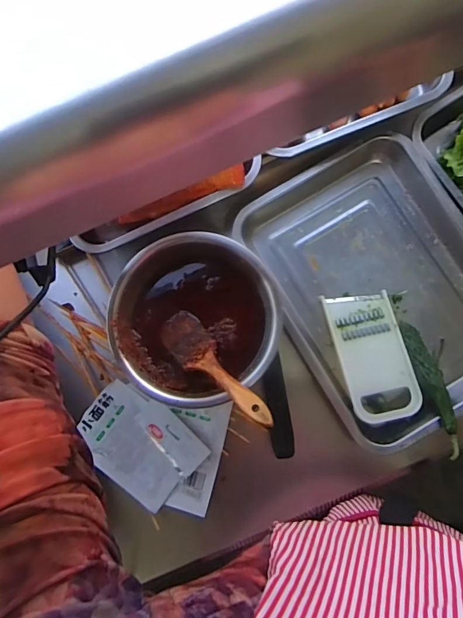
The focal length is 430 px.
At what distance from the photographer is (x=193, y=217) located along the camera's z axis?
2.011 ft

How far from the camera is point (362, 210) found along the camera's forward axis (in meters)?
0.572

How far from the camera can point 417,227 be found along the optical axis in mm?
568

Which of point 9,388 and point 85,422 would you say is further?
point 85,422

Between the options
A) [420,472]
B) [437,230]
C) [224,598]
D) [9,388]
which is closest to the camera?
[224,598]

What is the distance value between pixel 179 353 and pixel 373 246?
0.958 ft

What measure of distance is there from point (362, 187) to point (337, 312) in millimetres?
178

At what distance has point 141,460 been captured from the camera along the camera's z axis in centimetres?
53.3

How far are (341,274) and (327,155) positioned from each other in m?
0.159

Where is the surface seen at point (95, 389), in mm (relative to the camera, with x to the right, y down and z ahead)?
(-178, 106, 560)

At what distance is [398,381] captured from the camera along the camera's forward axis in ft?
1.707

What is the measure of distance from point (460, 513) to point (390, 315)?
996mm

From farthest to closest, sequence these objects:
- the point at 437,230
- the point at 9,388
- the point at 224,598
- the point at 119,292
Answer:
the point at 437,230
the point at 119,292
the point at 9,388
the point at 224,598

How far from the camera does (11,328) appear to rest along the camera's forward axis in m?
0.311

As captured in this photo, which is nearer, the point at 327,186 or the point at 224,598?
the point at 224,598

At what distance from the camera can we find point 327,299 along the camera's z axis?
0.561 m

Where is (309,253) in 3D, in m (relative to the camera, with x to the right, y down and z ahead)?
(0.104, -0.074, 0.570)

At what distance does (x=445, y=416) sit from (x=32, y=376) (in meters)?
0.434

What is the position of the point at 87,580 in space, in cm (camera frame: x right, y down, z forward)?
(-7.6, 14.2, 22.4)

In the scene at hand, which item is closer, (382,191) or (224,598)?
(224,598)

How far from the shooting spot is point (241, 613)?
0.249 meters

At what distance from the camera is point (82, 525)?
24.5 centimetres

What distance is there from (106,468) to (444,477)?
106.0 centimetres
